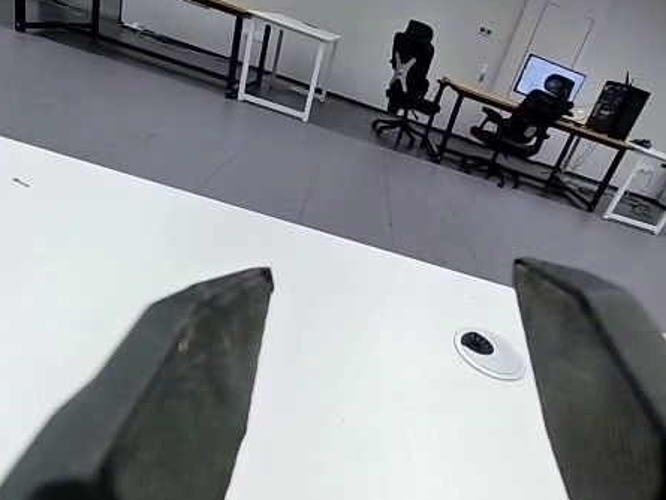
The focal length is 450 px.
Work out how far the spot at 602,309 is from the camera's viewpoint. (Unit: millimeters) 66 mm
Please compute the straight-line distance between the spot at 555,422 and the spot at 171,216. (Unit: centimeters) 41.3 cm
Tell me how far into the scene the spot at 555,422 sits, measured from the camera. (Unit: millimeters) 76 mm
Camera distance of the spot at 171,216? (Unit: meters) 0.437 m
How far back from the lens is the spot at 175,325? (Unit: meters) 0.070 m
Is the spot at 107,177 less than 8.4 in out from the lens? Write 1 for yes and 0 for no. 0
